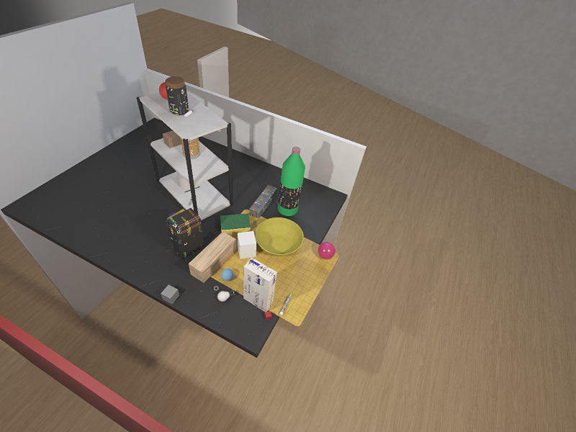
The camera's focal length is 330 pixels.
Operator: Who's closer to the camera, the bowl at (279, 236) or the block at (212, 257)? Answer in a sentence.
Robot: Depth-wise, of the bowl at (279, 236) and the block at (212, 257), the nearer is the block.
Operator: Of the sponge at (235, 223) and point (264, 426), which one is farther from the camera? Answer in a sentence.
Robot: Between point (264, 426) and the sponge at (235, 223), the more distant from the lens is point (264, 426).
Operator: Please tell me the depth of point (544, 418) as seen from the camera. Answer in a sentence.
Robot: Point (544, 418) appears at a camera distance of 1.80 m.
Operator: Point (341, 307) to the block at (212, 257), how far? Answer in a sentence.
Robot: From point (341, 307) to the block at (212, 257) it is 1.27 m.
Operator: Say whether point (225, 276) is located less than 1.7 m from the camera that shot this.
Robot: yes
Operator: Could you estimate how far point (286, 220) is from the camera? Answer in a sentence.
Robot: Looking through the camera, point (286, 220) is about 1.30 m away.
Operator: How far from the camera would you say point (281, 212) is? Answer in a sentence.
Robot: Along the camera's viewing axis, point (281, 212) is 1.38 m out.
